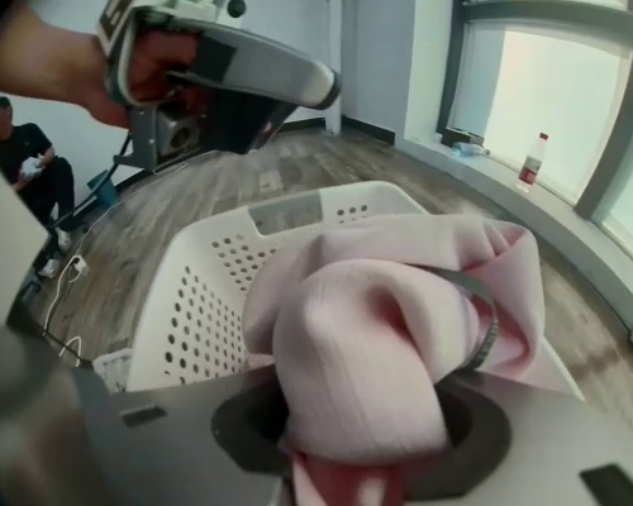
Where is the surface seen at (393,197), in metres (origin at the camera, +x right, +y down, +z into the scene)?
(0.087, -0.066, 0.207)

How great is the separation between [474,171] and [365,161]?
0.515 m

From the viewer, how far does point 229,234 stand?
220mm

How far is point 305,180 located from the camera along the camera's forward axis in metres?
0.800

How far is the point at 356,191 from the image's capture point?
0.726ft

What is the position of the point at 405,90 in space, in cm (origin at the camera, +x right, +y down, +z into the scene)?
(43.5, -90.0, 79.5)

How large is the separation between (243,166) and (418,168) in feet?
3.147

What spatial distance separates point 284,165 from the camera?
98.7 centimetres

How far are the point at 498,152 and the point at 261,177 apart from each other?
4.016 ft

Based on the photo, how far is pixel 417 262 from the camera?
0.066 metres

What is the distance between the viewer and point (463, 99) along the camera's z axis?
728 millimetres

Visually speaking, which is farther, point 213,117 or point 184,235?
point 184,235

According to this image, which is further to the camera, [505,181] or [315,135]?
[315,135]

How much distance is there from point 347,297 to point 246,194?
829 millimetres

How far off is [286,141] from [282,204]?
4.887ft

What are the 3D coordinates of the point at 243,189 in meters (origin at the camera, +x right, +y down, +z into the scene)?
(-0.326, -0.281, 0.833)

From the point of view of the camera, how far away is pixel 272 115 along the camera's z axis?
0.131 metres

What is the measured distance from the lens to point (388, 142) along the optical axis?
114.1cm

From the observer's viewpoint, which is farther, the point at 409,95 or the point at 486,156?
the point at 409,95

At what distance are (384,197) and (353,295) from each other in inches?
7.54

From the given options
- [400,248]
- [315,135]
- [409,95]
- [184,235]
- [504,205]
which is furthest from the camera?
[315,135]

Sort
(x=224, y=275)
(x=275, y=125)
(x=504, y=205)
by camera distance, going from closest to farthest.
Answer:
1. (x=275, y=125)
2. (x=224, y=275)
3. (x=504, y=205)

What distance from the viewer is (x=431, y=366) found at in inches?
1.97
